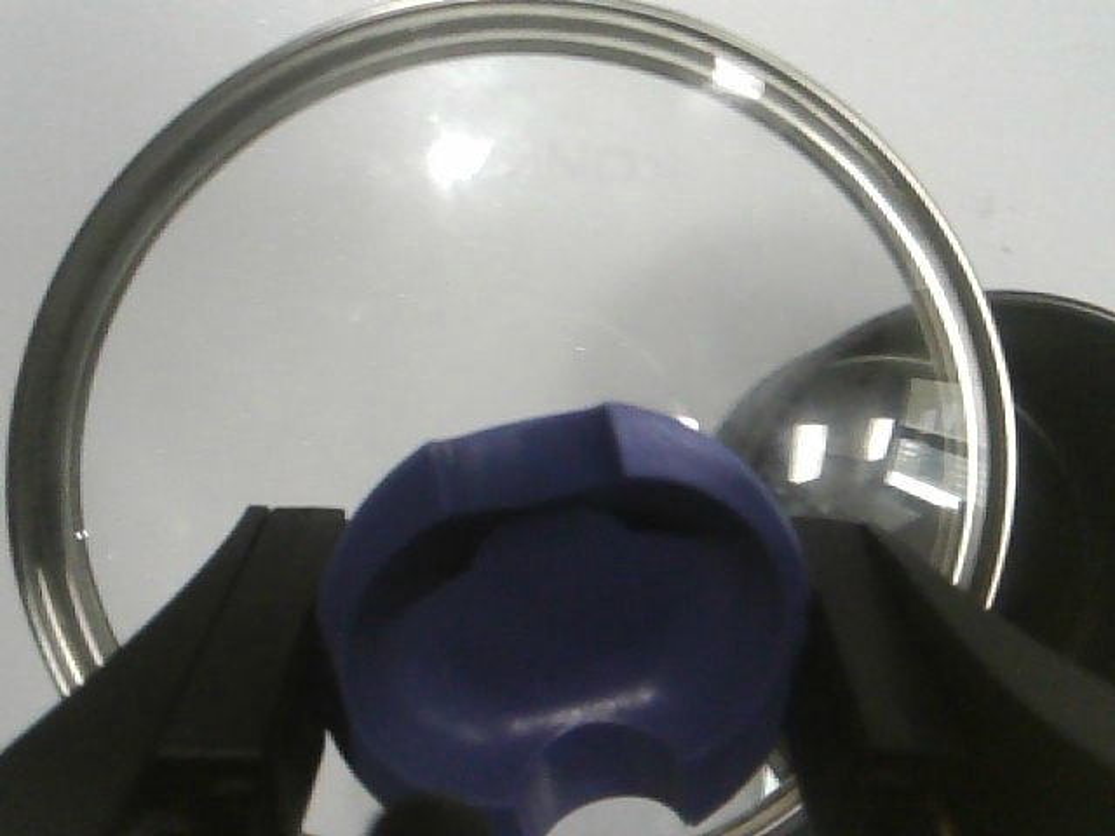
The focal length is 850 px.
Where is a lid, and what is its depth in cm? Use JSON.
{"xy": [446, 218], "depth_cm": 32.6}
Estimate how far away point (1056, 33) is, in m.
0.327
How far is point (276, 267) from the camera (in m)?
0.324
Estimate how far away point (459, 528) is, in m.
0.085
